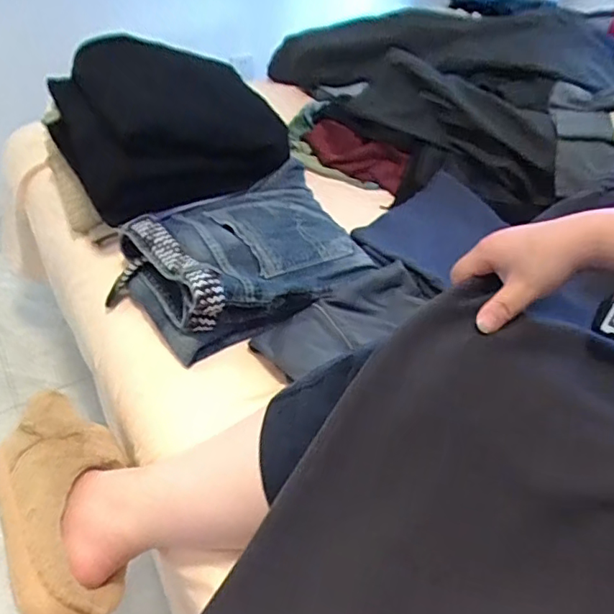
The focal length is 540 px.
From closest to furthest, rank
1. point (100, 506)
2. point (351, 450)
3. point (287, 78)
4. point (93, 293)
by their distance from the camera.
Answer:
point (351, 450)
point (100, 506)
point (93, 293)
point (287, 78)

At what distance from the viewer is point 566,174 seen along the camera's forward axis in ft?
2.799

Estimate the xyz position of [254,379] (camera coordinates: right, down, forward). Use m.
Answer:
(-0.064, 0.089, 0.653)

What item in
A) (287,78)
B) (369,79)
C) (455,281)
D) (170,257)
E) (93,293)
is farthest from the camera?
(287,78)

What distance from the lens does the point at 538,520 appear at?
13.99 inches

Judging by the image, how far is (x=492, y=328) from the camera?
43.7 centimetres

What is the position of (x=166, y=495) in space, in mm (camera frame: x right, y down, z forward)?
(-134, 179, 511)

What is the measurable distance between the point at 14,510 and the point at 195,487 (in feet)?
0.676

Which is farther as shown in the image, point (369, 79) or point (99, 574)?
point (369, 79)

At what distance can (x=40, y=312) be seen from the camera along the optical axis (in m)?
1.403

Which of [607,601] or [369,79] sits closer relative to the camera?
[607,601]

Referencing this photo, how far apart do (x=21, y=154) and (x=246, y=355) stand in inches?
29.18

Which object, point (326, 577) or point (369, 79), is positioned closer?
point (326, 577)

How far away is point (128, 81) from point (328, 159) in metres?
0.380

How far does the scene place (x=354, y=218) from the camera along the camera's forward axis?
41.71 inches

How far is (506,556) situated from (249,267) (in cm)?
46.3

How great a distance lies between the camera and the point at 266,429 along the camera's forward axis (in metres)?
0.499

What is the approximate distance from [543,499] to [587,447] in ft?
0.168

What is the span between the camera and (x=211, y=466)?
1.682ft

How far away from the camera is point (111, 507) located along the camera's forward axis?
0.539 m

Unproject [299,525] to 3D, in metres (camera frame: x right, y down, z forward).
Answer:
(-0.006, 0.160, 0.392)

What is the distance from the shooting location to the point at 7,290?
4.763ft

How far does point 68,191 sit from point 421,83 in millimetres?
662
